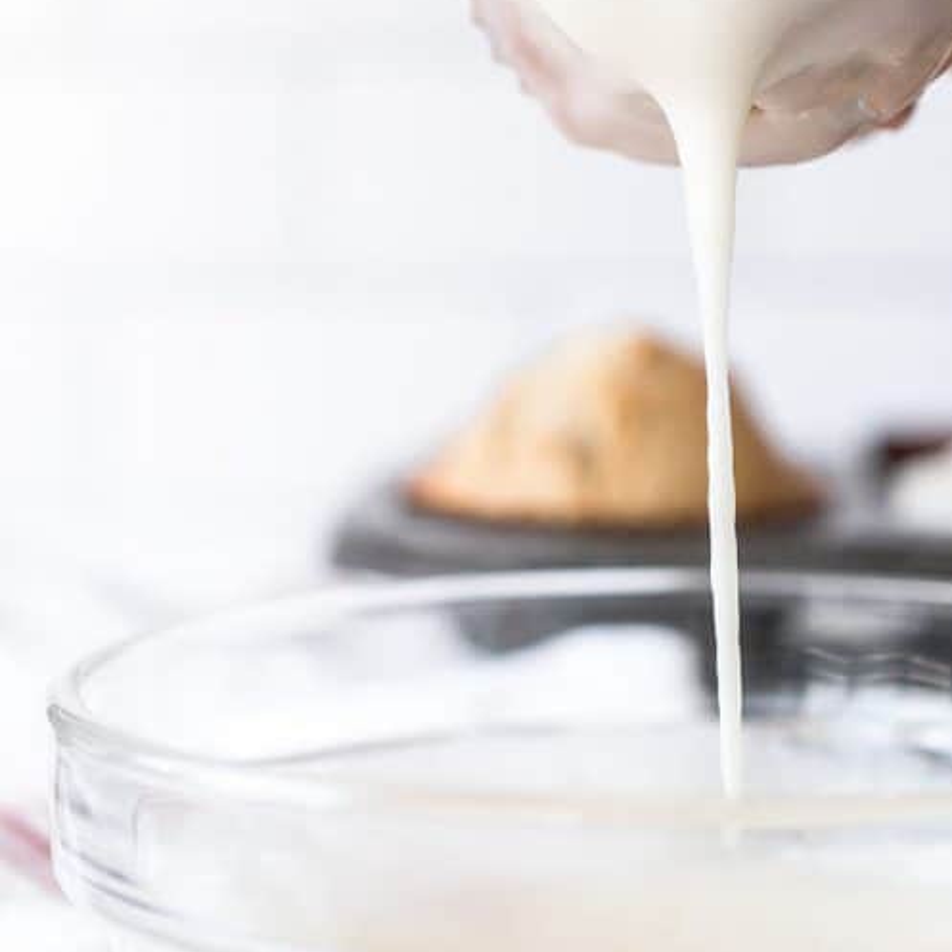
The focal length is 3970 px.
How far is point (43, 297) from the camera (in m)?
0.927
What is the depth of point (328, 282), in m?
0.924
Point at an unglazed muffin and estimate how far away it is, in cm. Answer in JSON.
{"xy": [606, 443], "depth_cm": 70.4}
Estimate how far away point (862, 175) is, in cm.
90.6
